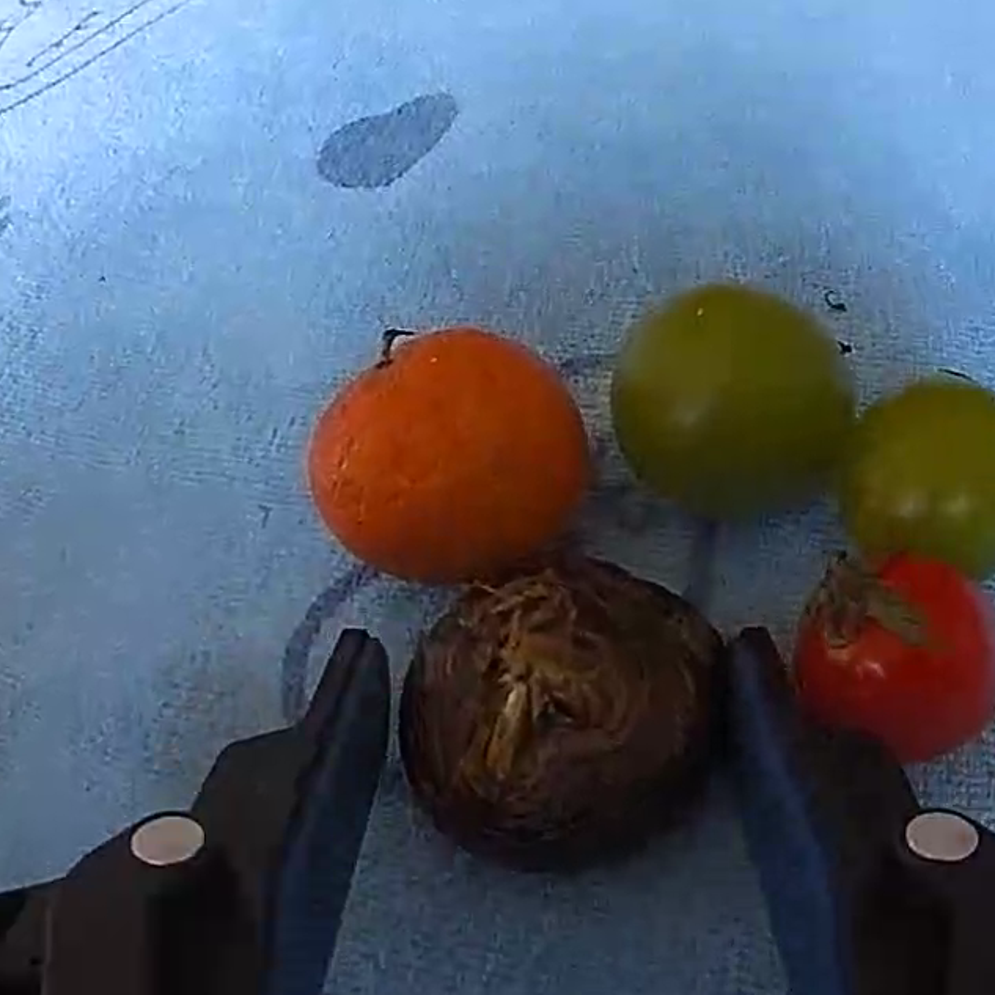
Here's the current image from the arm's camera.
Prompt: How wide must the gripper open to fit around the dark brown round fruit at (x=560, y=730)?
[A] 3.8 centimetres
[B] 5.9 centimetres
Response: A

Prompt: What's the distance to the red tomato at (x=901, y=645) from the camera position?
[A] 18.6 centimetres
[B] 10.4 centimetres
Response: B

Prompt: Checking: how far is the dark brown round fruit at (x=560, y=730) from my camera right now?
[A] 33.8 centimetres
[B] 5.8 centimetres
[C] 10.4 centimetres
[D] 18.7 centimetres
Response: C

